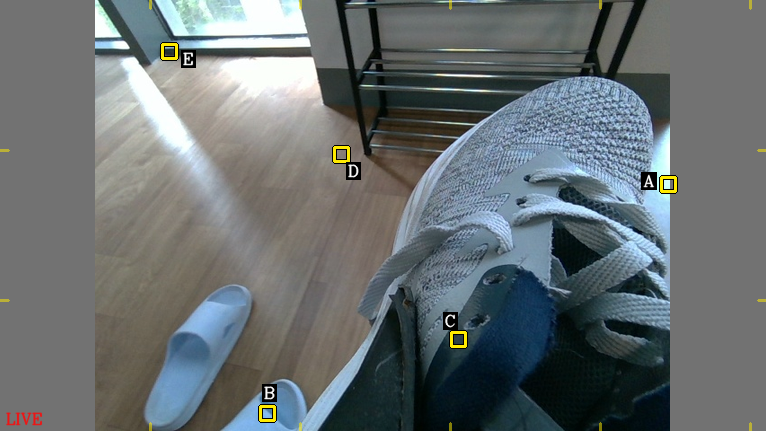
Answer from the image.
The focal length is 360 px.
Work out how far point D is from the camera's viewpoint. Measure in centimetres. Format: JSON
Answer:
{"answer_cm": 94}
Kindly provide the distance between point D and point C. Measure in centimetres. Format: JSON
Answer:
{"answer_cm": 90}
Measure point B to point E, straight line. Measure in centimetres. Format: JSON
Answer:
{"answer_cm": 161}
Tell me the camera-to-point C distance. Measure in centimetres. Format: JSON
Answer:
{"answer_cm": 7}
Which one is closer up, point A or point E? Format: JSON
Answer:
{"answer": "point A"}
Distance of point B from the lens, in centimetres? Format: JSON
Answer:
{"answer_cm": 53}
